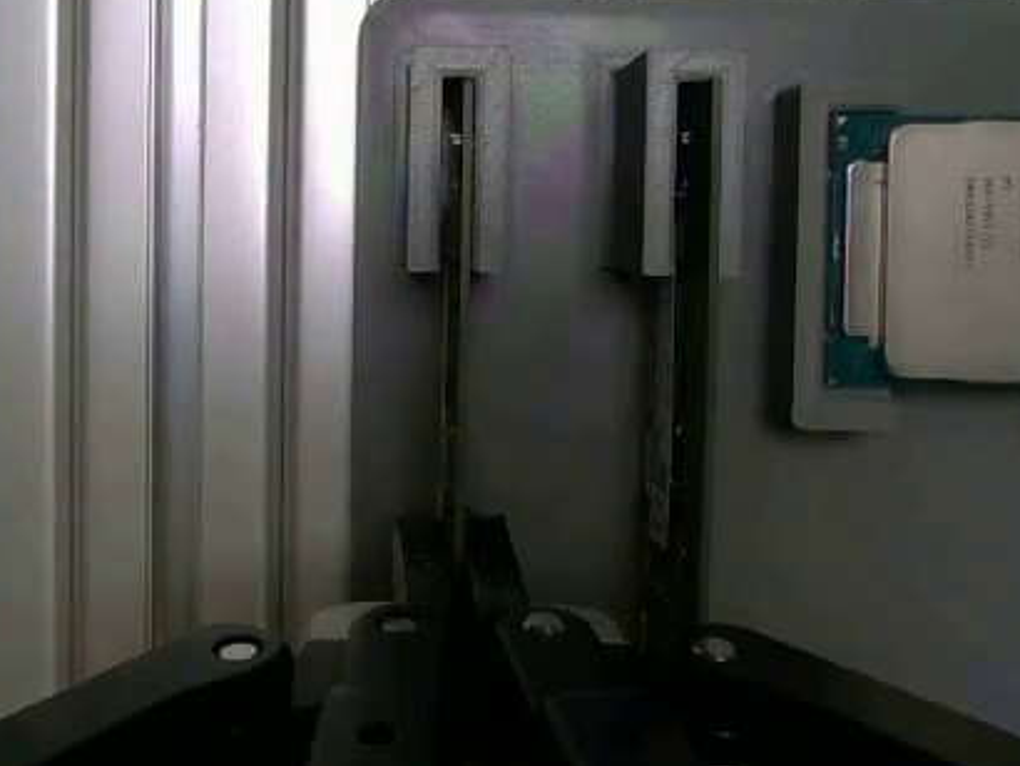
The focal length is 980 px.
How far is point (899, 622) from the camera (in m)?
0.17
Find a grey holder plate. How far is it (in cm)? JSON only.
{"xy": [558, 394], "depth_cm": 17.4}
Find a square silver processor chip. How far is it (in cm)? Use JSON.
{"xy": [1003, 252], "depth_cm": 15.7}
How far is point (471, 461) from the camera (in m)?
0.17
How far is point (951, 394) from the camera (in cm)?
17.2
